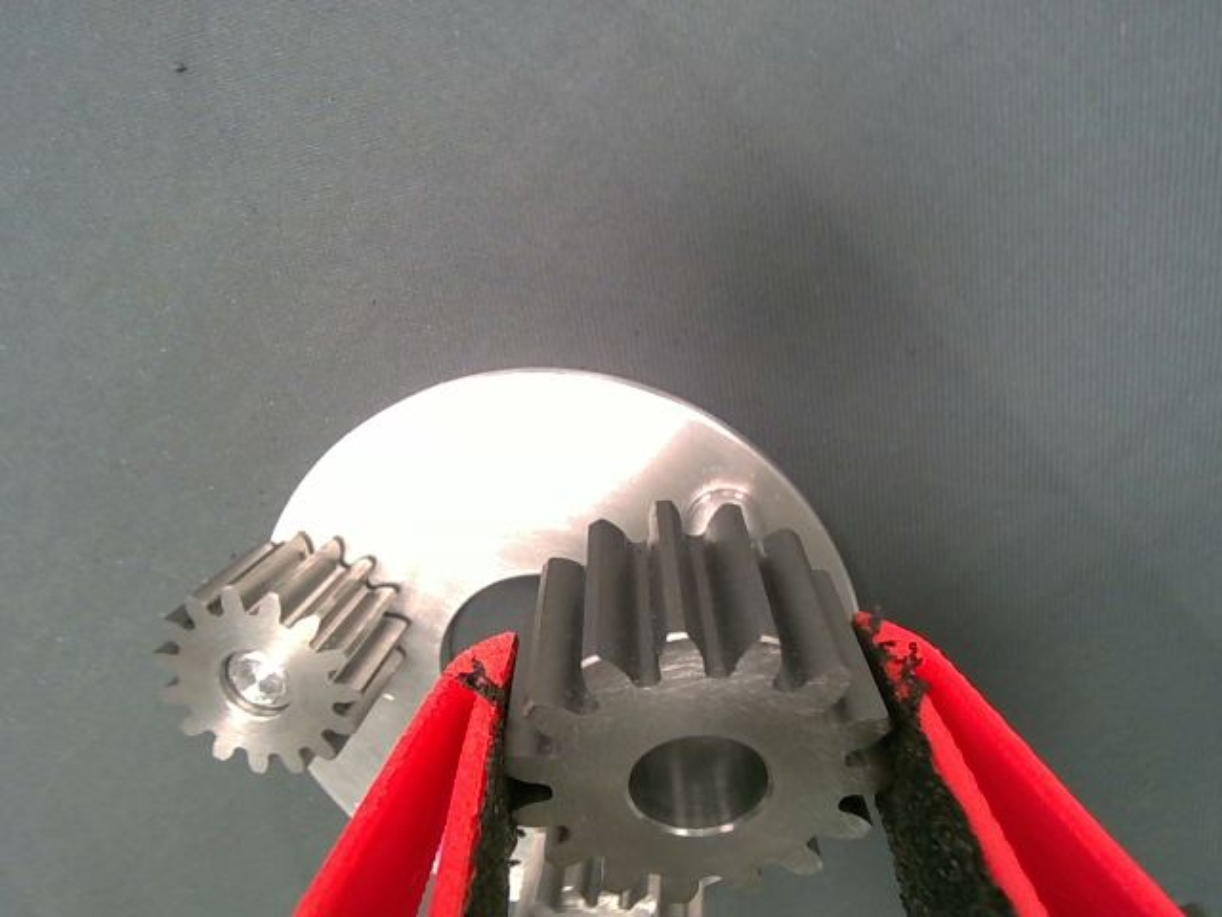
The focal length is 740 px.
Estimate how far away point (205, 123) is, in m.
0.14
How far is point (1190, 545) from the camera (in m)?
0.14
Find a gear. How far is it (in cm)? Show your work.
Position in the image: (697, 717)
Opposite edges: (508, 741), (863, 657)
Apparent size = sqrt((863 - 508)**2 + (741 - 657)**2) = 365 px
Actual size ~ 3.9 cm
Distance from the camera = focal length * actual size / apparent size = 740 * 3.9 / 365 = 7.9 cm
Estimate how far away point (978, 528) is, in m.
0.15
